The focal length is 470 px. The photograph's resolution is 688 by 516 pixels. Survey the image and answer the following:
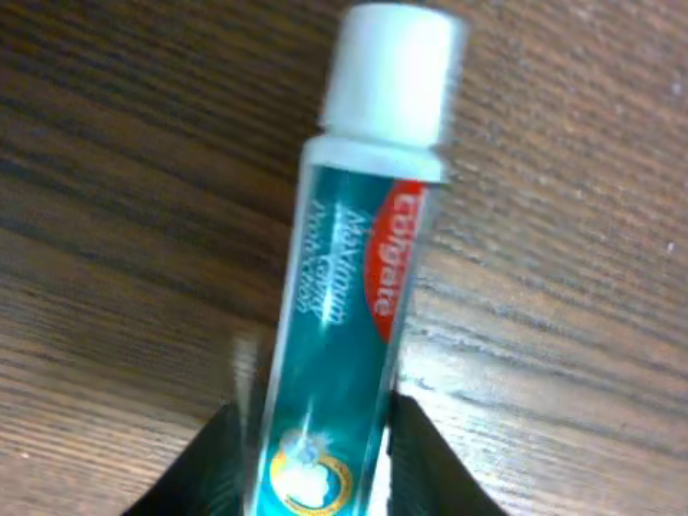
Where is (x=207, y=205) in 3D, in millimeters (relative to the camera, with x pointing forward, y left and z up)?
(84, 26, 10)

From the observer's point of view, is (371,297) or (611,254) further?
(611,254)

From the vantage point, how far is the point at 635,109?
9.4 centimetres

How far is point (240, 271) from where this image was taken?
89 millimetres

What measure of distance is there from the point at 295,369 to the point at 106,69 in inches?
2.38

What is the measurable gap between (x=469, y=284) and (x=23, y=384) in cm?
9.2

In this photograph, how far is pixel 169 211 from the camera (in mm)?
83

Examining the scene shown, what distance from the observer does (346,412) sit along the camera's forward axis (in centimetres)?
7.8

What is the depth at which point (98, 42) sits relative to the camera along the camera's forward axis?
0.244ft

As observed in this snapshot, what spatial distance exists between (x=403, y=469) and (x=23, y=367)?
2.95 inches

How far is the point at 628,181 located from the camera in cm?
9.8

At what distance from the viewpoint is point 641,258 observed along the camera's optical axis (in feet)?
0.34

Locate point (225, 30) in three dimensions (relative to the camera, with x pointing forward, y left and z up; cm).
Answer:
(7.8, 2.0, 3.9)

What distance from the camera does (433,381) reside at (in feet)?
0.33

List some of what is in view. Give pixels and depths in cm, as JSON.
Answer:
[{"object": "teal toothpaste tube", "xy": [353, 288], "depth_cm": 7.3}]

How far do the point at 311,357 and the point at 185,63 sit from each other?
5.4 cm

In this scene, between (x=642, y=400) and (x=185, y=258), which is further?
(x=642, y=400)
